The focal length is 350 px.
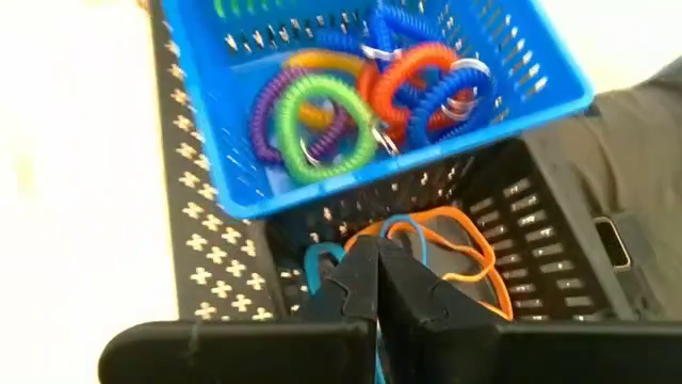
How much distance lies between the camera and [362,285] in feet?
0.240

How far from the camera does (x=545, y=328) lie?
36 mm

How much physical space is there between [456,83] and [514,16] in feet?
0.148

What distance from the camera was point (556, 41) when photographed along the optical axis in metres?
0.145

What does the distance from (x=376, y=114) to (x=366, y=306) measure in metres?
0.110

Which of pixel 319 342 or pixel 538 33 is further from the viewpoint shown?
pixel 538 33

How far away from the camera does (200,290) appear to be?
6.33 inches

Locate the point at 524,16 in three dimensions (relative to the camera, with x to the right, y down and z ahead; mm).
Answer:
(82, -81, 155)

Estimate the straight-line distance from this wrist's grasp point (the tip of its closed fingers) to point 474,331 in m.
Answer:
0.068

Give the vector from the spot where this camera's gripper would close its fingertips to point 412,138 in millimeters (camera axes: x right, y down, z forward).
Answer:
(22, -45, 49)

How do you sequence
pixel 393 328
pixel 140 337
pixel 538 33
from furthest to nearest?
pixel 538 33
pixel 393 328
pixel 140 337

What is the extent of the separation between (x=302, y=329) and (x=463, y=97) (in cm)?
15.6

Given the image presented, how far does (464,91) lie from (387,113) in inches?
1.57

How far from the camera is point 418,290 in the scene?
0.230 ft

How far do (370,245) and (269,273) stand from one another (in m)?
0.079

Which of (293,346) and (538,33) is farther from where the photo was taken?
(538,33)

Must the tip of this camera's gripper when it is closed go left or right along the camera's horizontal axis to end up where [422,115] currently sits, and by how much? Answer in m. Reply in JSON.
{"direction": "right", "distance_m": 0.024}

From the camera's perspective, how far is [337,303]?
6.5cm

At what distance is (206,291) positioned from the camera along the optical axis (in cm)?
16.1

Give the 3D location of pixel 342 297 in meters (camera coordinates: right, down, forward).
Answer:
(0.000, 0.020, 0.067)

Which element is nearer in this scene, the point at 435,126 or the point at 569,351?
the point at 569,351

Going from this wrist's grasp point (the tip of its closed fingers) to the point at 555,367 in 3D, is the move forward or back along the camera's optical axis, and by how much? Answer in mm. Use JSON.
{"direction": "back", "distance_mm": 74}

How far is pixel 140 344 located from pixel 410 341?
0.048 m

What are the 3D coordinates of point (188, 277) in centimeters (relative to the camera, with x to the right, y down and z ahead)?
(-7.4, 3.9, 16.2)

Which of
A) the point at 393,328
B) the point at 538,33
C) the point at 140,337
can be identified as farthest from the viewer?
the point at 538,33

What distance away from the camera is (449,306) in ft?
0.208

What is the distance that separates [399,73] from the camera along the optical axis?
0.504 ft
